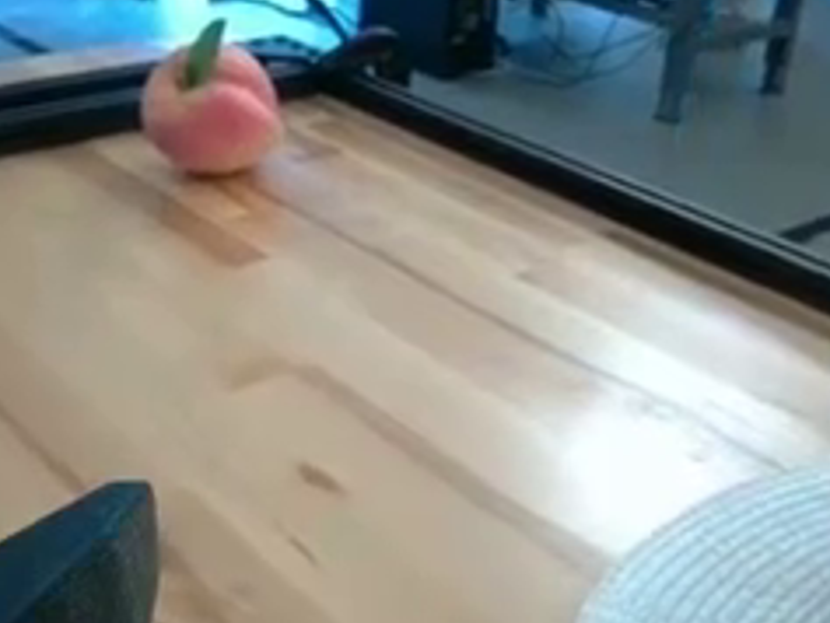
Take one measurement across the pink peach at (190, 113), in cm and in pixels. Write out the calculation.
Actual span ≈ 7.4 cm
Opposite edges: (144, 117), (273, 107)
Apparent span = √((273 − 144)² + (117 − 107)²) = 129 px
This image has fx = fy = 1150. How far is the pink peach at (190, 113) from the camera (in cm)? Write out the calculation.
Distance = focal length × actual span ÷ apparent span = 1150 × 7.4 ÷ 129 = 66.0 cm
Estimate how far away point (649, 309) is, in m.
0.56
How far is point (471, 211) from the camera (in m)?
0.66
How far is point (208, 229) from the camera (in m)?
0.61
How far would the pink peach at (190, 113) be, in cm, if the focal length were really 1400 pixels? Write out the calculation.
Distance = focal length × actual span ÷ apparent span = 1400 × 7.4 ÷ 129 = 80.3 cm
